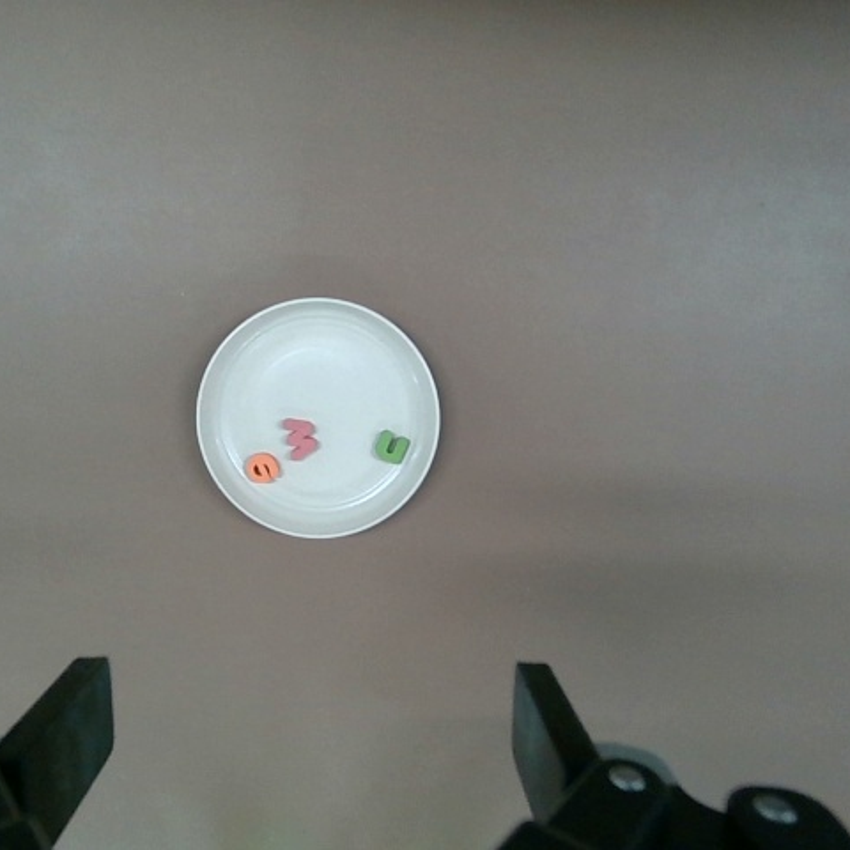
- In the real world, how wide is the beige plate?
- 20.0 centimeters.
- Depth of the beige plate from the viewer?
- 56.5 centimeters.
